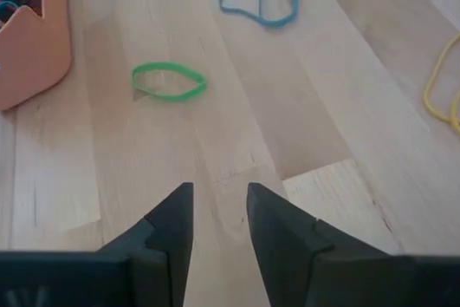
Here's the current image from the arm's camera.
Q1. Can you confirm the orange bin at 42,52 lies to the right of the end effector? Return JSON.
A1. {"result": false}

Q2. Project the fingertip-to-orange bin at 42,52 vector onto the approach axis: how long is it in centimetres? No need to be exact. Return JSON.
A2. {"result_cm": 18}

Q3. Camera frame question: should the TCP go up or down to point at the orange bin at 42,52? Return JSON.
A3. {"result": "up"}

